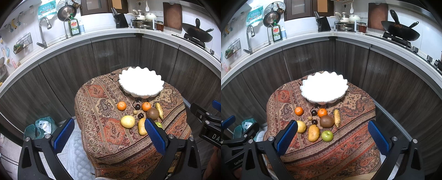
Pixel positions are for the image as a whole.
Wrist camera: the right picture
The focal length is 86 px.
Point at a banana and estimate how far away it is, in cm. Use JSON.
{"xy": [337, 118], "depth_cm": 38.0}
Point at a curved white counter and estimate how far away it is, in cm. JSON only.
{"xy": [306, 36], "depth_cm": 49.4}
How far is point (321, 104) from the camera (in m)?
0.42
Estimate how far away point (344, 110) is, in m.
0.44
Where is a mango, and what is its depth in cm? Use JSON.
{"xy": [313, 132], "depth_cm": 31.7}
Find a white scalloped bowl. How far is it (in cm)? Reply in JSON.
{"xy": [324, 88], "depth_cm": 55.5}
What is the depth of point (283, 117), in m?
0.40
